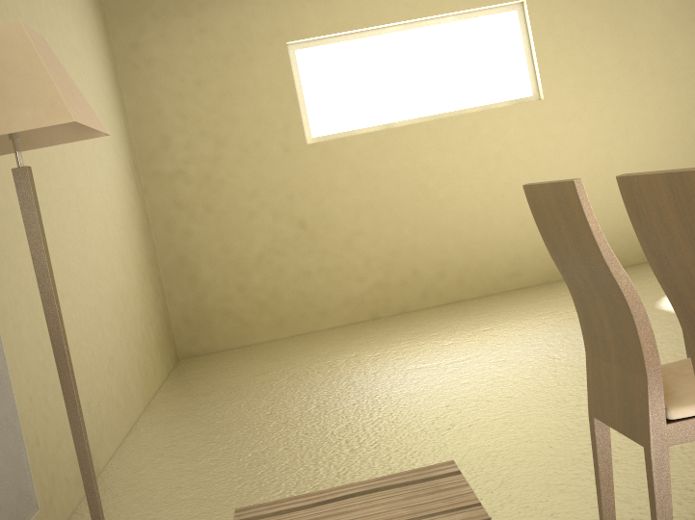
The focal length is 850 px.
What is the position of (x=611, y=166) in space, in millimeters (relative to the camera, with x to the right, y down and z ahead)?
(2243, -798, 7190)

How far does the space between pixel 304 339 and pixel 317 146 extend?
1576 mm

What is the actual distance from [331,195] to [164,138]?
1422mm

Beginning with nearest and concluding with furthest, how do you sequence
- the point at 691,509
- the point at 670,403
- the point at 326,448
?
the point at 670,403 → the point at 691,509 → the point at 326,448

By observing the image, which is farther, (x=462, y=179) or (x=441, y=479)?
(x=462, y=179)

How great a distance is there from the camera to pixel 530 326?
5.53 m

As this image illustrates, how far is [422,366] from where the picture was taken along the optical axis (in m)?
5.02

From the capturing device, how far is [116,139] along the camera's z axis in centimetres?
619

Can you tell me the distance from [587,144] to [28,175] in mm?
5434

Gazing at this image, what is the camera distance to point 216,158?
22.8 ft

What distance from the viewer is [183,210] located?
6.96m

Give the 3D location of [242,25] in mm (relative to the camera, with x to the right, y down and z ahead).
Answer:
(-851, -1903, 6903)

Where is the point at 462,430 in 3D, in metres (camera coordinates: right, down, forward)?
(0.49, 0.72, 3.63)

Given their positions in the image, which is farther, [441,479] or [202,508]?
[202,508]

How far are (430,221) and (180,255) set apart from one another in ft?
6.80

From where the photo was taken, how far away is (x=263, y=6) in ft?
22.7

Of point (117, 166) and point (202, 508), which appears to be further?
point (117, 166)

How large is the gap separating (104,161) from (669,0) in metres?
4.83

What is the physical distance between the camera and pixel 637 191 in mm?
1539

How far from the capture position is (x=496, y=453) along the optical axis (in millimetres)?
3266

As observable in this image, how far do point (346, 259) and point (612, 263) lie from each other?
17.2ft

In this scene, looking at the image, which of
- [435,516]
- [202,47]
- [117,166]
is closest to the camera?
[435,516]

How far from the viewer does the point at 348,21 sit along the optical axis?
6.96m
